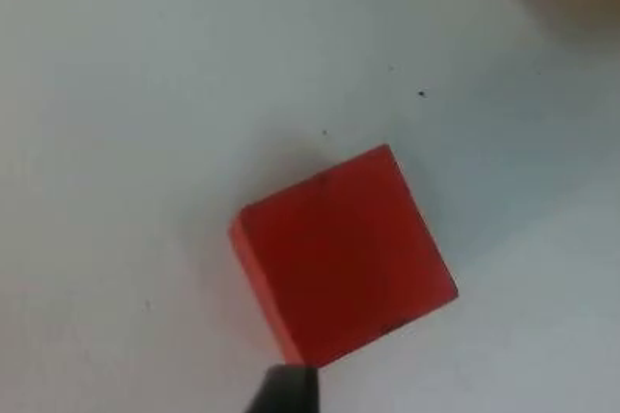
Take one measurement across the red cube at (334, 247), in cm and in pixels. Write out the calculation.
Physical span ≈ 4.8 cm
Opposite edges: (303, 181), (377, 336)
Apparent span = √((377 - 303)² + (336 - 181)²) = 172 px
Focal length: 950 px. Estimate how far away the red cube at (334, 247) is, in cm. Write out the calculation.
Depth = focal length · physical span / apparent span = 950 · 4.8 / 172 = 26.5 cm
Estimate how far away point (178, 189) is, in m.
0.316
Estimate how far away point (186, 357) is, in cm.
30.6
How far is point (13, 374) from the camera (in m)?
0.297
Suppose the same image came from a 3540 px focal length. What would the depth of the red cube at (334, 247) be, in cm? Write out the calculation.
Depth = focal length · physical span / apparent span = 3540 · 4.8 / 172 = 98.8 cm
